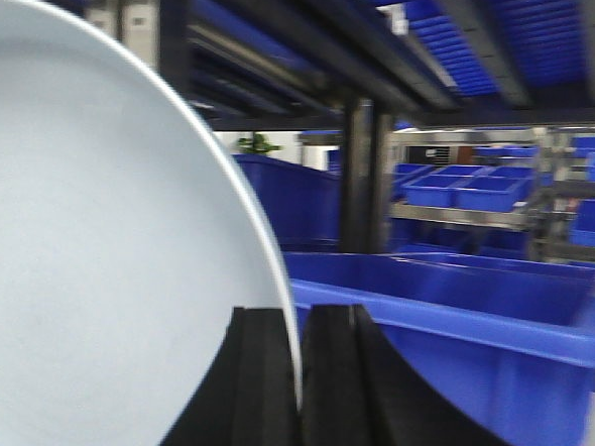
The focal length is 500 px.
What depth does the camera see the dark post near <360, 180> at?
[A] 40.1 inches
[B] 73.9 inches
A
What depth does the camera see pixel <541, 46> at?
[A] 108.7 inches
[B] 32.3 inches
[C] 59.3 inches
B
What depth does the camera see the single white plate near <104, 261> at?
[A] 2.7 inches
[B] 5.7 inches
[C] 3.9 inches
B
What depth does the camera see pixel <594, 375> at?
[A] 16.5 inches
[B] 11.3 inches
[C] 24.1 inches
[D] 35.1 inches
B
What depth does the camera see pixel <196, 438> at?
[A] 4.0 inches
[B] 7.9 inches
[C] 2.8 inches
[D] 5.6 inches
C
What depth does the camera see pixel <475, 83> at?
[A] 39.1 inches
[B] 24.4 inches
A
